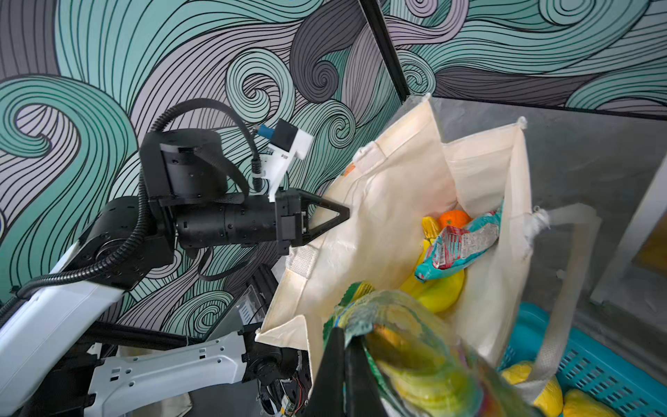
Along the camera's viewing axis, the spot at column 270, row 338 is 26.5 centimetres out.
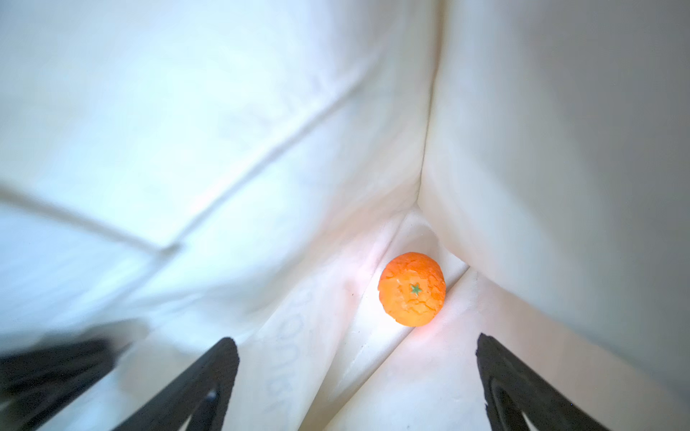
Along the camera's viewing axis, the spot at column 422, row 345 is 24.9 centimetres out.
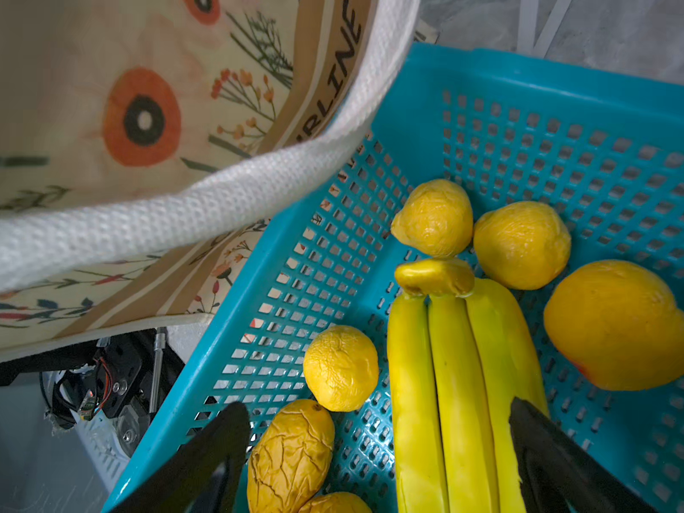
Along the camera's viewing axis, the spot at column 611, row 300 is 13.0 centimetres out.
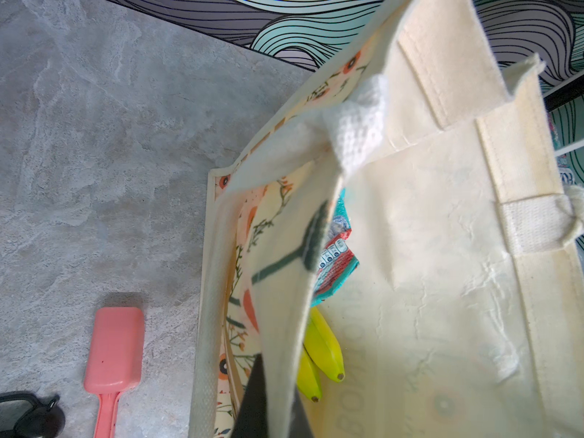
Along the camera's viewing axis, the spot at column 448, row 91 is 14.3 centimetres out.
